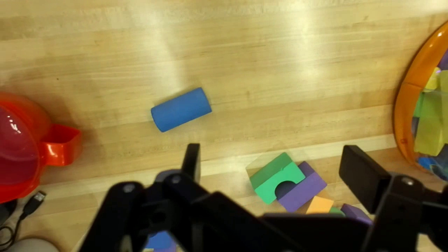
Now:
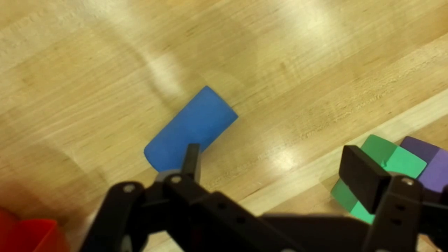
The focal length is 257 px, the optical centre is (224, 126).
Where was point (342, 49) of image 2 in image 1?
[284, 96]
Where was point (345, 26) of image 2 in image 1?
[290, 85]
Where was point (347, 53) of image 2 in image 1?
[286, 100]
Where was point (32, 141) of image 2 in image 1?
[82, 78]
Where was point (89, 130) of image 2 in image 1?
[120, 85]
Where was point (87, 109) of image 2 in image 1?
[124, 72]
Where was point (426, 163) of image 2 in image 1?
[305, 177]
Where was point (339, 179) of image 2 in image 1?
[256, 171]
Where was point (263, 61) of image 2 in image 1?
[238, 86]
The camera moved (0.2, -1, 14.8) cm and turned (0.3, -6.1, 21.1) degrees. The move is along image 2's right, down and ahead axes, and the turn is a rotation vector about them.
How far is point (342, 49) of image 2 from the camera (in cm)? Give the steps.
Same point in image 1: (284, 96)
Lens distortion: small
Without the rotation = (284, 96) rotated by (-0.3, 6.1, -21.1) degrees = (298, 71)
Disparity in x = 298 - 342 = -44 px
Pixels from centre = 298 - 224 = 74 px
Depth = (focal length * move right - pixels from centre * move ahead) / disparity = (257 * 0.2 - 74 * 14.8) / (-44) = (51.4 - 1095.2) / (-44) = -1043.8 / (-44) = 23.7 cm
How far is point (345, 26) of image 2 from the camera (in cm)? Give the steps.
Same point in image 1: (290, 85)
Lens distortion: small
Without the rotation = (290, 85) rotated by (-0.3, 6.1, -21.1) degrees = (300, 58)
Disparity in x = 300 - 345 = -45 px
Pixels from centre = 300 - 224 = 76 px
Depth = (focal length * move right - pixels from centre * move ahead) / disparity = (257 * 0.2 - 76 * 14.8) / (-45) = (51.4 - 1124.8) / (-45) = -1073.4 / (-45) = 23.9 cm
